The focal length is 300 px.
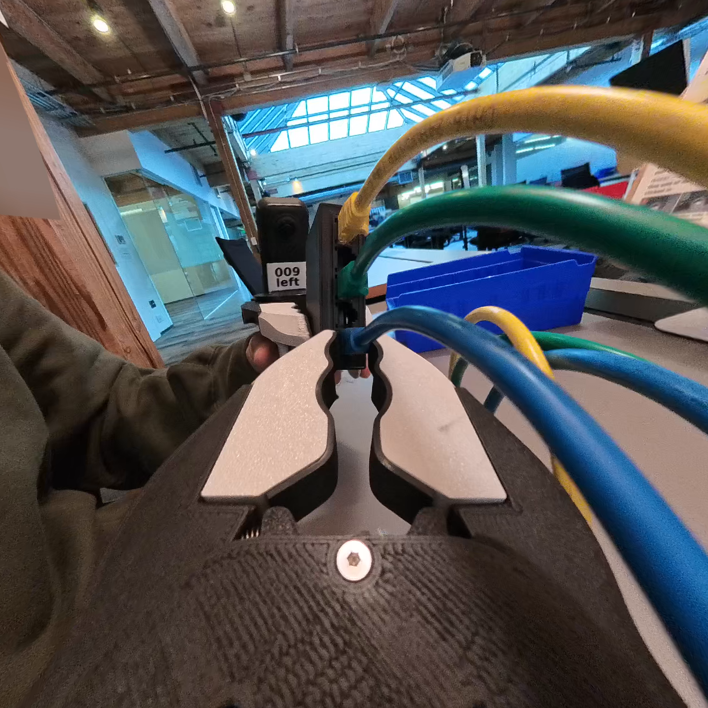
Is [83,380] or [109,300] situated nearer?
[83,380]

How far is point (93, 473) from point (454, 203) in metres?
0.424

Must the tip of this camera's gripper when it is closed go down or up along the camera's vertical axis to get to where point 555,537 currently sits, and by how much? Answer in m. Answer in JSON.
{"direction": "down", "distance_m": 0.043}

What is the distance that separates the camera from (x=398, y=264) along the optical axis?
1.176 m

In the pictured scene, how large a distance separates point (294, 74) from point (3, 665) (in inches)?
222.10

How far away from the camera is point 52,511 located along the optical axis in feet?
0.833

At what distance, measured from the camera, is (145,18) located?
3.110 m

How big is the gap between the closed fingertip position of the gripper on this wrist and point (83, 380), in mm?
340

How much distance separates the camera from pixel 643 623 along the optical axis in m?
0.145

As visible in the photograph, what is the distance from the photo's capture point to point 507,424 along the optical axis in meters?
0.292

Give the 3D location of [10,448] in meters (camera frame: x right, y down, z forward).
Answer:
(-0.266, 0.073, 0.230)

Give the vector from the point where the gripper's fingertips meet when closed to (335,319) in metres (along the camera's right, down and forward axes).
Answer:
(-0.010, -0.010, 0.006)

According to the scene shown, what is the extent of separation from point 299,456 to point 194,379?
317 millimetres

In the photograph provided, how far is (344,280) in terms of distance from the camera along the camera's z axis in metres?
0.138

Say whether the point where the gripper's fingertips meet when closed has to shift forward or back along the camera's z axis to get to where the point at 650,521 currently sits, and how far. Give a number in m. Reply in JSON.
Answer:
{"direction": "back", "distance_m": 0.111}

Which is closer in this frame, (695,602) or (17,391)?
(695,602)

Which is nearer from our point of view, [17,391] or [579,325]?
[17,391]

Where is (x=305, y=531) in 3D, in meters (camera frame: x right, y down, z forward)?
(-0.038, 0.138, 0.230)

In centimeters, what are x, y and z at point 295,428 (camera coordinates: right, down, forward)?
(-1.6, 2.0, 7.9)

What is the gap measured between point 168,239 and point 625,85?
5.629m

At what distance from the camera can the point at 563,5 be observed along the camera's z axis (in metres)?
4.316

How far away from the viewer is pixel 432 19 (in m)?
4.124

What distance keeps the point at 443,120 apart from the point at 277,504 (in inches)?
3.78

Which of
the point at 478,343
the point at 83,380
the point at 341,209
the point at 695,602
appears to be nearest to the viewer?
the point at 695,602

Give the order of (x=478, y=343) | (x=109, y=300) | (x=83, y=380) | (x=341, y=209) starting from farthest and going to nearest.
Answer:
1. (x=109, y=300)
2. (x=83, y=380)
3. (x=341, y=209)
4. (x=478, y=343)

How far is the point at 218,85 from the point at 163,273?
9.262 ft

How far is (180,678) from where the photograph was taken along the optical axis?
0.127 feet
